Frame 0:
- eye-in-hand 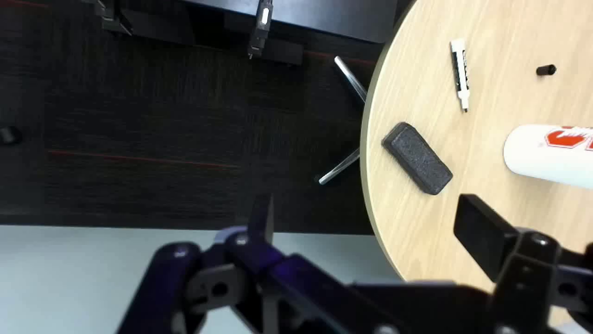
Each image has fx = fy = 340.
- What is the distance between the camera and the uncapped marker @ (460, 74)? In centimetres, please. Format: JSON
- {"result_cm": 55.0}
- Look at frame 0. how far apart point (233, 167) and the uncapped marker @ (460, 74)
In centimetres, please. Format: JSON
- {"result_cm": 83.4}
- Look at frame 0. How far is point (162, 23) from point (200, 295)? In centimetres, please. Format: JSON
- {"result_cm": 108.7}
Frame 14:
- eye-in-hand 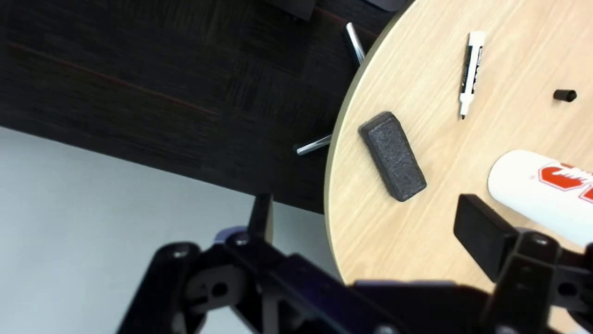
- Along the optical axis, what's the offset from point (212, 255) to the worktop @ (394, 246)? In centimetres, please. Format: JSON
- {"result_cm": 43.3}
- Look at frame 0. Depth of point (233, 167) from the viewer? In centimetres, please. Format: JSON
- {"result_cm": 120.6}
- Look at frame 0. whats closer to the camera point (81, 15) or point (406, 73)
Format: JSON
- {"result": "point (406, 73)"}
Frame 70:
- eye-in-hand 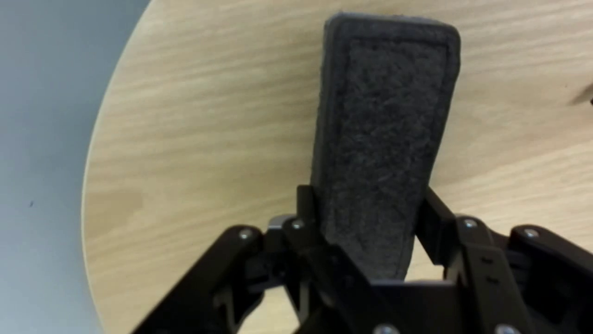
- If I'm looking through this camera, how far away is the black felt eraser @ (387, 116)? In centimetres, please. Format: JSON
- {"result_cm": 13.5}
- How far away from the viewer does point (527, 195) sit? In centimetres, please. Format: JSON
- {"result_cm": 21.1}
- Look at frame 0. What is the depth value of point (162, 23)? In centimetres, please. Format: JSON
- {"result_cm": 101.5}
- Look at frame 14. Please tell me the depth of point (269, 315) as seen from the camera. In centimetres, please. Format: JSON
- {"result_cm": 9.8}
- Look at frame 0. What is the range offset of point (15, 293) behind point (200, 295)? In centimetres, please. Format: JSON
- {"result_cm": 63.5}
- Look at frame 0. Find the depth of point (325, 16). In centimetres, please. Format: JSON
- {"result_cm": 74.6}
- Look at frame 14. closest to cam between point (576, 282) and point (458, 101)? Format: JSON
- {"result": "point (576, 282)"}
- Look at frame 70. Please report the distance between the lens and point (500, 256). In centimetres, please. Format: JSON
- {"result_cm": 9.8}
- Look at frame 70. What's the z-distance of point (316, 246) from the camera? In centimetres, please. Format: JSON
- {"result_cm": 10.4}
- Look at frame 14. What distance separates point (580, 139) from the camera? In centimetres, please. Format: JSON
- {"result_cm": 55.8}
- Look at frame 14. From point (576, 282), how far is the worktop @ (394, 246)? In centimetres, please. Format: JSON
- {"result_cm": 44.8}
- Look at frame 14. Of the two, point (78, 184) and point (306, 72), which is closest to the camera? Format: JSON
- {"result": "point (78, 184)"}
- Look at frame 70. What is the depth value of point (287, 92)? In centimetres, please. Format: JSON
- {"result_cm": 18.8}
